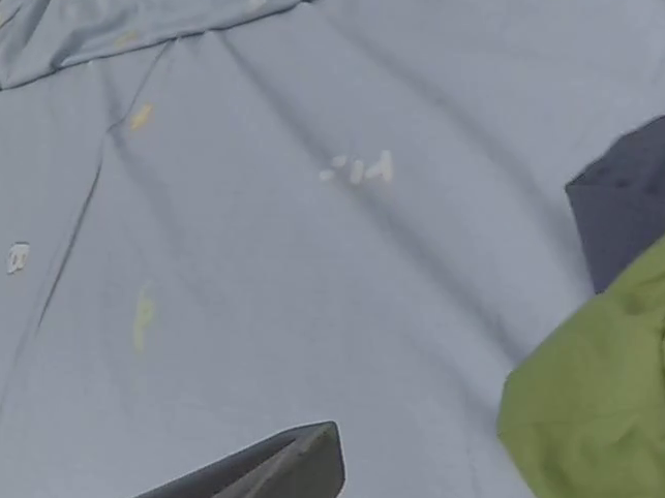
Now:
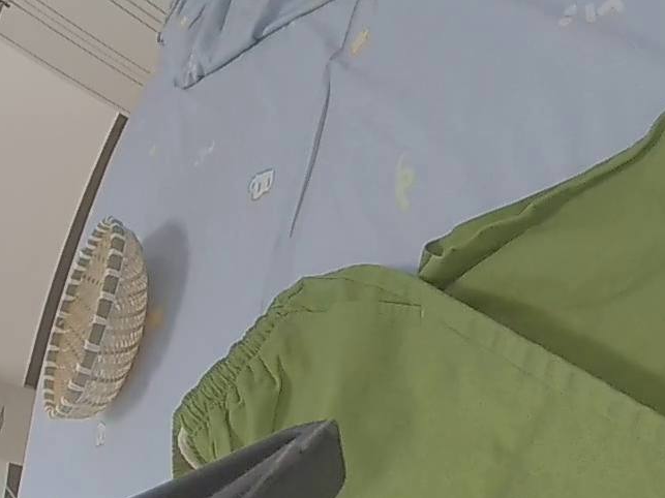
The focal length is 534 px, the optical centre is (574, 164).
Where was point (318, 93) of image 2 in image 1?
[89, 167]
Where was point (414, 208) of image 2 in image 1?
[147, 354]
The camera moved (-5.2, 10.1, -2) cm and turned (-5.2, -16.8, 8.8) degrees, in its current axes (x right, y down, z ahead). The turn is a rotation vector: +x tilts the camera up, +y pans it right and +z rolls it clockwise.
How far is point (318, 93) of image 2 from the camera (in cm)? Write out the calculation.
In image 1: (89, 167)
Lens distortion: too large to triangulate
Depth: about 55.4 cm
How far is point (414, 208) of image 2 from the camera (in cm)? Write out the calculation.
In image 1: (147, 354)
Lens distortion: too large to triangulate
Depth: about 39.1 cm
